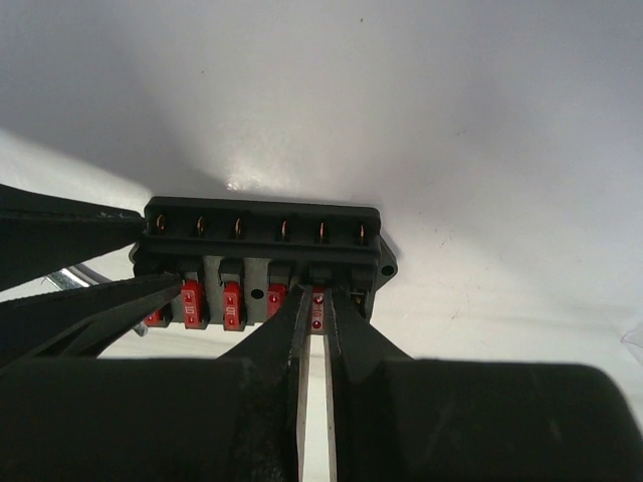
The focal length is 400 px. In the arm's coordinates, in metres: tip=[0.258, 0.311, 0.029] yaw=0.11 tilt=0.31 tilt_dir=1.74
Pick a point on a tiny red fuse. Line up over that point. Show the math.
Tiny red fuse: pixel (233, 295)
Where the gripper would land: (313, 249)
Gap right in the image ≈ -0.028 m
Gap up in the image ≈ 0.001 m
Image right, in the arm's axes = (cos(yaw), sin(yaw)) = (cos(0.11), sin(0.11)) = (0.994, 0.110)
Image up, in the arm's axes = (-sin(yaw), cos(yaw)) = (-0.110, 0.994)
Move = gap right × image right + gap up × image up = -0.028 × (0.994, 0.110) + 0.001 × (-0.110, 0.994) = (-0.028, -0.002) m
New position = tip + move = (0.258, 0.311) + (-0.028, -0.002) = (0.230, 0.309) m
Distance to move = √((-0.028)² + (-0.002)²) = 0.028 m
Lined up to begin with (within 0.02 m)? 0.028 ≥ 0.02, so no
